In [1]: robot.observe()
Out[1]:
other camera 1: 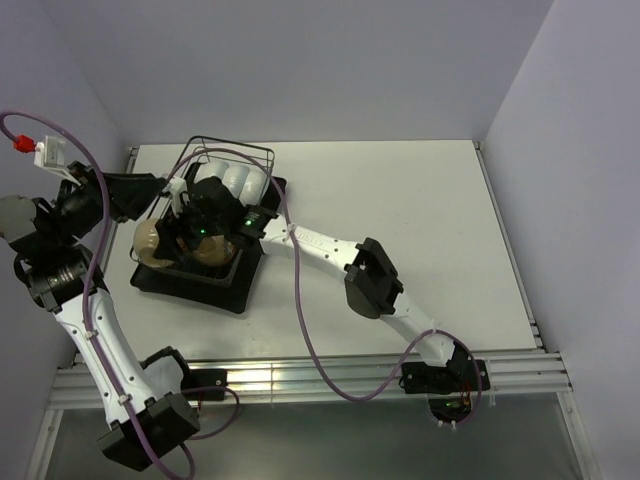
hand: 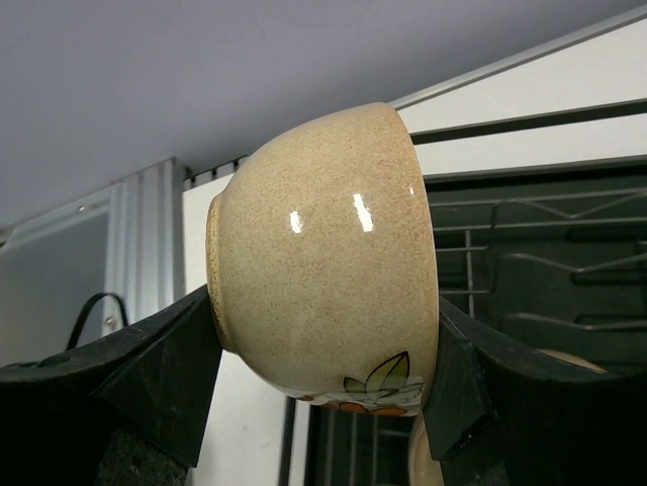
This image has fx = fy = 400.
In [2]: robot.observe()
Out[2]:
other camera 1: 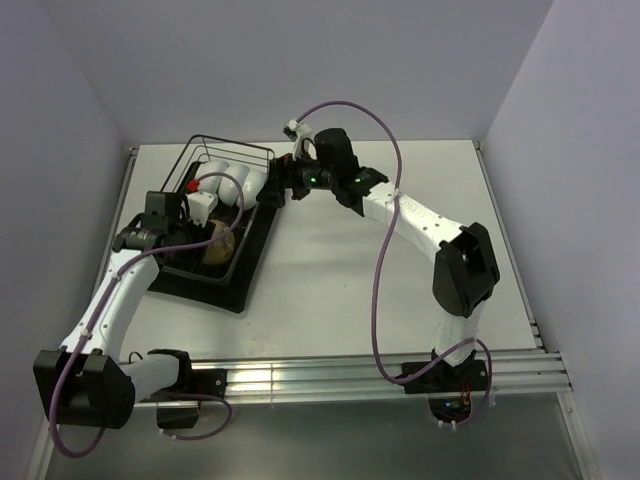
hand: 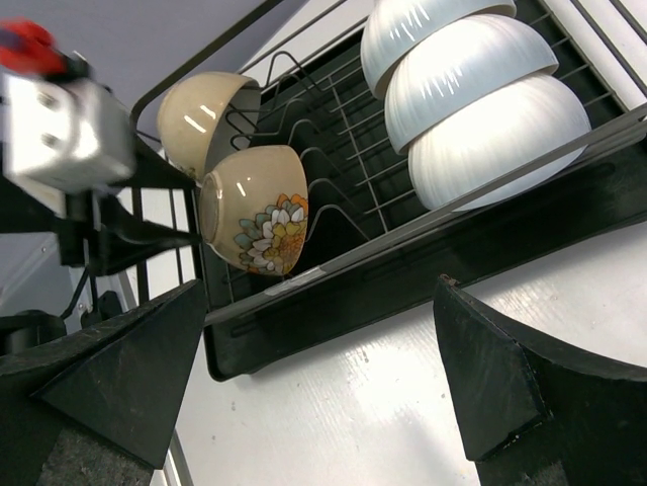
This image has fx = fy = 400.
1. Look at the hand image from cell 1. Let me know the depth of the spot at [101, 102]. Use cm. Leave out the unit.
38.9
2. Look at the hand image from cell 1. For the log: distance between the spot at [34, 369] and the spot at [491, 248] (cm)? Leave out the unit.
28.0
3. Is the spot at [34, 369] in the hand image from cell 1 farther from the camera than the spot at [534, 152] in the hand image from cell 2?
No.
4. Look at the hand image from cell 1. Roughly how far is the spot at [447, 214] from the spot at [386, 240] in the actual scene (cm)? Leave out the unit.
22.4
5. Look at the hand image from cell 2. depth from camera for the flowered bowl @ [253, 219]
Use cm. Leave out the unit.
29.3
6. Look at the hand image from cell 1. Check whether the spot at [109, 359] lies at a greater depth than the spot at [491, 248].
No.
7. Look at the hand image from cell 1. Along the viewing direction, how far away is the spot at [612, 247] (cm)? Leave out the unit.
26.4
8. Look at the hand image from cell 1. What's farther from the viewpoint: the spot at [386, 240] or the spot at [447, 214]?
spot at [447, 214]
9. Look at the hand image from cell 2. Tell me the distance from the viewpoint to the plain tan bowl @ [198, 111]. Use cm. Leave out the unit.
33.7
